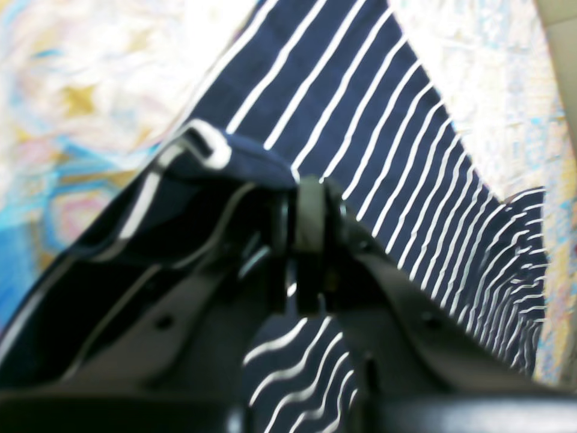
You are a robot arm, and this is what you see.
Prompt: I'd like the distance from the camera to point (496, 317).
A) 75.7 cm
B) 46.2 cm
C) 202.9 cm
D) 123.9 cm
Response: B

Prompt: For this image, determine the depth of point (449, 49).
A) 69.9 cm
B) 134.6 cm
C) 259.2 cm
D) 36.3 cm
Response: D

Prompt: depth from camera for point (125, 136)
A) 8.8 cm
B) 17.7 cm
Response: B

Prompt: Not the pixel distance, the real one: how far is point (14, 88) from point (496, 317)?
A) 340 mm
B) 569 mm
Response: B

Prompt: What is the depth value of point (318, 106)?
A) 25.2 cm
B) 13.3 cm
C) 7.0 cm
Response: A

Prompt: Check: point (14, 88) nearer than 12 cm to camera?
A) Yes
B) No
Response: B

